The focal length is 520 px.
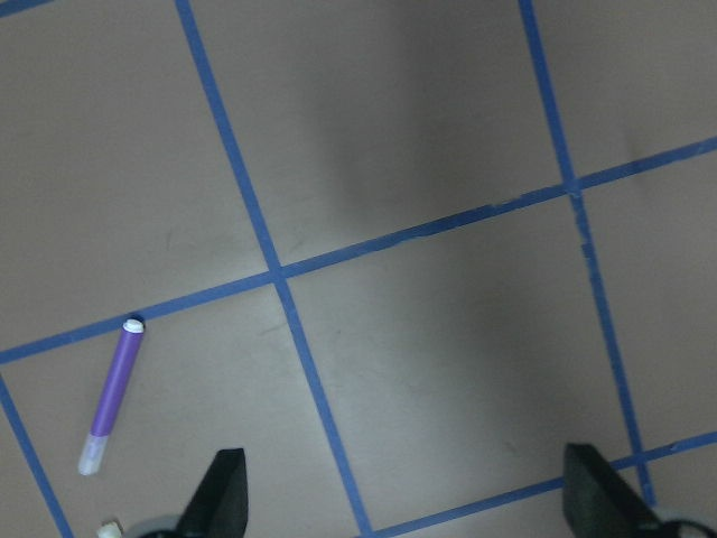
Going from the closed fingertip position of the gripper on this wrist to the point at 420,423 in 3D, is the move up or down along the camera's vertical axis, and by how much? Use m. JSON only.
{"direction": "down", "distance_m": 0.068}

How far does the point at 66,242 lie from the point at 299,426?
0.232 meters

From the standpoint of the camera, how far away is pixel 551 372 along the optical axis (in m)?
0.426

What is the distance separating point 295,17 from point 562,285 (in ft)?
0.945

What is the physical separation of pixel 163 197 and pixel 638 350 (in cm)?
39.7

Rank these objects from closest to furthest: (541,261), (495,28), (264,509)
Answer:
(495,28) < (541,261) < (264,509)

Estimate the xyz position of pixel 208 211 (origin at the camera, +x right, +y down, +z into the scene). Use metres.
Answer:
(-0.116, -0.046, 0.396)

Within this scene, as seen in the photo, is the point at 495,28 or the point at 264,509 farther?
the point at 264,509

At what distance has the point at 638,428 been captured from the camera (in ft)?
1.433

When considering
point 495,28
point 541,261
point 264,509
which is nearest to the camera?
point 495,28

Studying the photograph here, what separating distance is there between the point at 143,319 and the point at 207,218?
0.096 metres

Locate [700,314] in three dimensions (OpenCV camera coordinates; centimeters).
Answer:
(27.6, 3.5, 42.2)

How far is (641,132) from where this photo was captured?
0.397 m

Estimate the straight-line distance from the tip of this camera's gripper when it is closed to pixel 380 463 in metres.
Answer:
0.293

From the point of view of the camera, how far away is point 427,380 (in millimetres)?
424

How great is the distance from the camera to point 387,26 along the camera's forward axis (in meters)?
0.378

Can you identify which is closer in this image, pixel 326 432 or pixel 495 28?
pixel 495 28

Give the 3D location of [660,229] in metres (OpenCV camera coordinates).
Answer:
(0.236, -0.033, 0.410)

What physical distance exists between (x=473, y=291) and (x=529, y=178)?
0.319 feet

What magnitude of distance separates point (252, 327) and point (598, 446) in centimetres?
30.6

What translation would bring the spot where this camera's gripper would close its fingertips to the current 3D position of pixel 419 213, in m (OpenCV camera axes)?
(0.032, -0.102, 0.241)

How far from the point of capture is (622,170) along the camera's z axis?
40.1 centimetres

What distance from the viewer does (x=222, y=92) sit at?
38.2cm

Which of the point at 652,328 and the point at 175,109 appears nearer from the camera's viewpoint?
the point at 175,109

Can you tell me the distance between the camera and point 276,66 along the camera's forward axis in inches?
14.98

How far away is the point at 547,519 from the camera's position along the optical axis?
44.8 cm

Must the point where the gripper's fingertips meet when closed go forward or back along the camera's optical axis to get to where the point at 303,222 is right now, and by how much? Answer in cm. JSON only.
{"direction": "forward", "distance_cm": 23.9}
